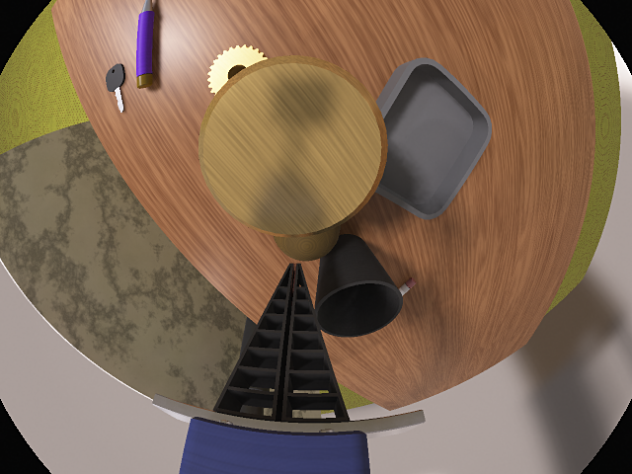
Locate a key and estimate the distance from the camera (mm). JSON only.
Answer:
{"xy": [118, 85], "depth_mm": 114}

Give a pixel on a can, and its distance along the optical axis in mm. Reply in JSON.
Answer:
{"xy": [292, 146], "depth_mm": 72}

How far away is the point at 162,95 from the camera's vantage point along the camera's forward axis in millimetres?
134

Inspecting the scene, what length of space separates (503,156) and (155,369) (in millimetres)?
754

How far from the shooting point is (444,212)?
0.216 meters

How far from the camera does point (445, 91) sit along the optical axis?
144 millimetres

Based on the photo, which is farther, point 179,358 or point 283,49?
point 179,358

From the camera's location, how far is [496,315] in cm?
36.6

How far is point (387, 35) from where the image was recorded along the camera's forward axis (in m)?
0.121

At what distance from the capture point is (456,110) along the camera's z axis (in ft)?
0.501

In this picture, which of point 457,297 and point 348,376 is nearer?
point 457,297

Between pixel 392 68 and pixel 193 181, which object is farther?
pixel 193 181

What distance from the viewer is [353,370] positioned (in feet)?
1.360

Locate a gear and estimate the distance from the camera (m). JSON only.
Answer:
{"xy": [232, 64], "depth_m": 0.115}

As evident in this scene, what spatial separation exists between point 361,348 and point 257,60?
1.379ft

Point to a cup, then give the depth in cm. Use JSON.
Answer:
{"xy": [357, 300], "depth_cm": 21.7}

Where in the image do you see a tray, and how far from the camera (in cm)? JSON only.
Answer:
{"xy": [430, 136], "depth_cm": 16.8}

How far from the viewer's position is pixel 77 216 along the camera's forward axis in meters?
0.306

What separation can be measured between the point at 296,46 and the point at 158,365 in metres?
0.645

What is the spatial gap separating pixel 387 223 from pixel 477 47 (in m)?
0.217

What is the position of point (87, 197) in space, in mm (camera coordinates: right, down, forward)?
(-591, -101, 344)

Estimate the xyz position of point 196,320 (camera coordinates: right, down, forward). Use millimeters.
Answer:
(-368, 256, 575)
